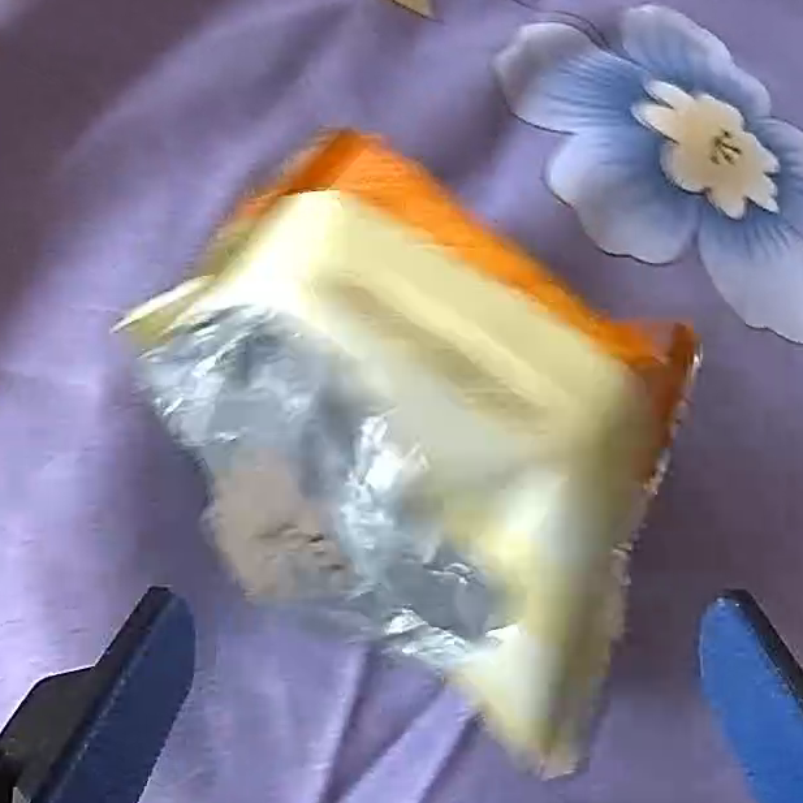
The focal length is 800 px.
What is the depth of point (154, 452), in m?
0.166
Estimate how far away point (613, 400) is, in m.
0.139
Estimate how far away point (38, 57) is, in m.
0.191
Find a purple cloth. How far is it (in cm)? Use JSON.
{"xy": [76, 9], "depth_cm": 20.2}
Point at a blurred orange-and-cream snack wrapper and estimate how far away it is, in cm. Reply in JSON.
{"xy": [423, 430], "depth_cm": 13.1}
